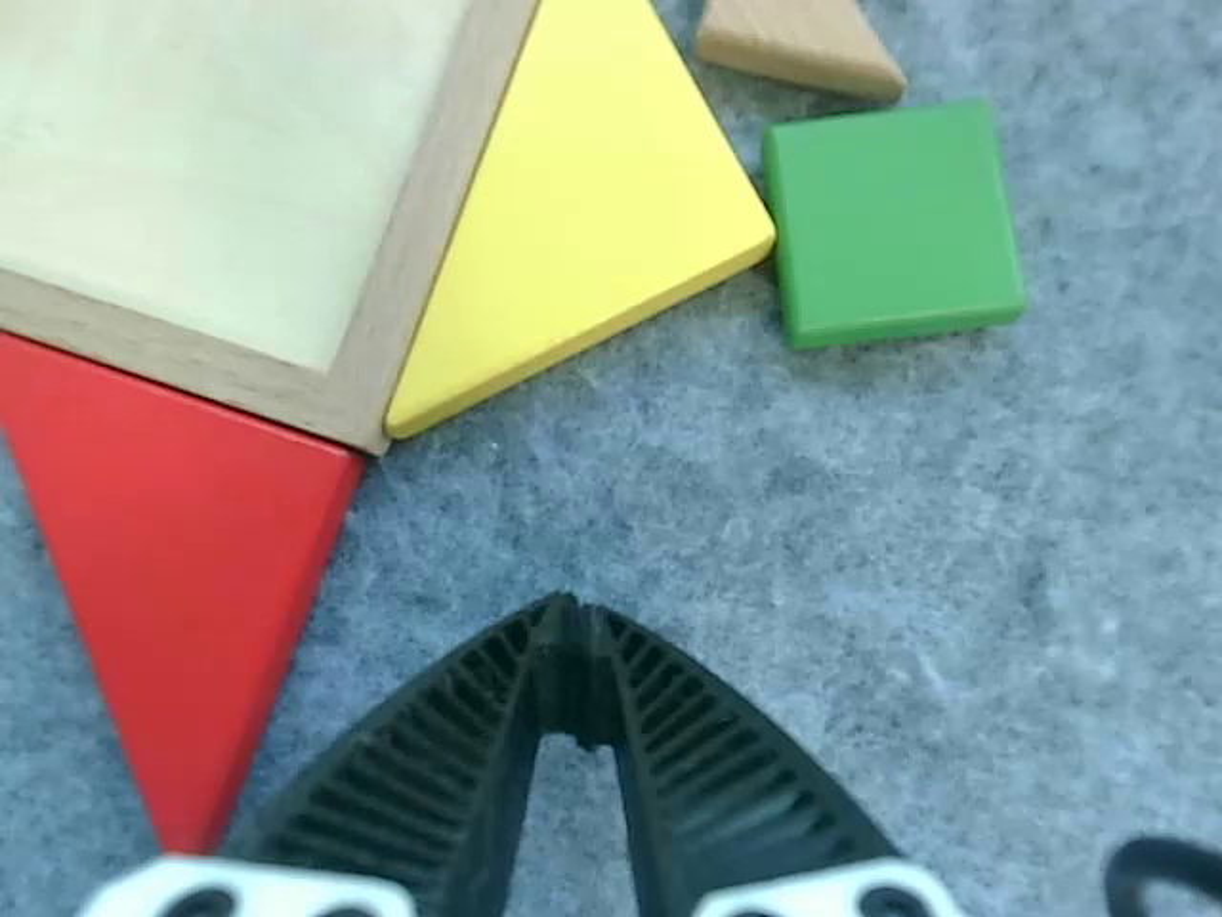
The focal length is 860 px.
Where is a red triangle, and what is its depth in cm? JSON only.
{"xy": [188, 514], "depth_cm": 13.0}
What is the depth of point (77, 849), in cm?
13.3
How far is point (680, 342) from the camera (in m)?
0.139
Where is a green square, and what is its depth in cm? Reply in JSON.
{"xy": [888, 199], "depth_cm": 13.1}
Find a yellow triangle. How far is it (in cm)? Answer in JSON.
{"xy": [613, 201], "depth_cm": 13.4}
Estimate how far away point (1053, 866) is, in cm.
12.6
